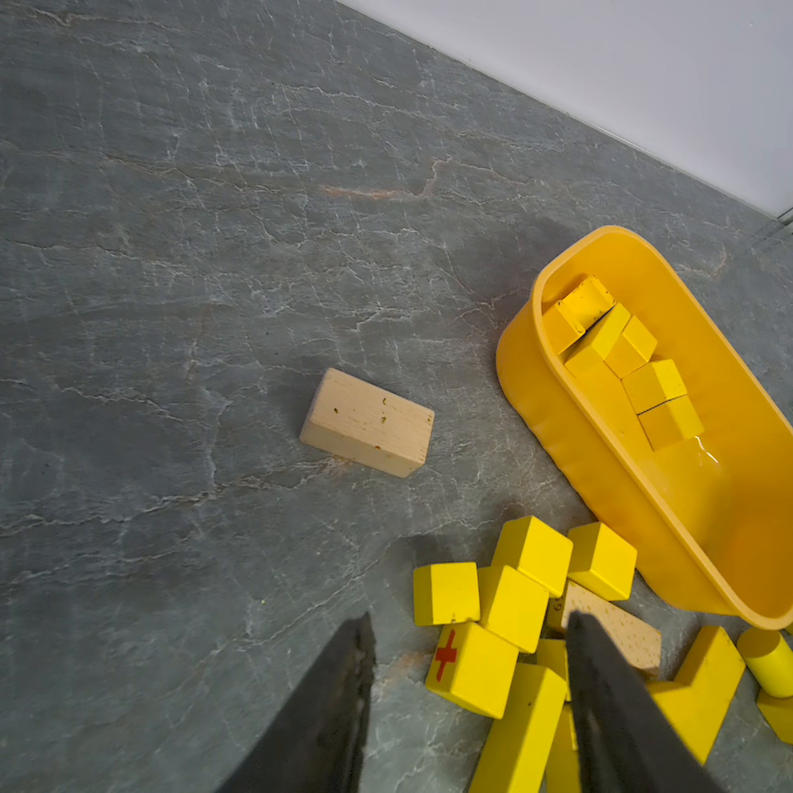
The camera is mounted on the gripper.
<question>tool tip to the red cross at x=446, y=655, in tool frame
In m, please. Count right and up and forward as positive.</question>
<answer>-0.006, -0.112, +0.073</answer>
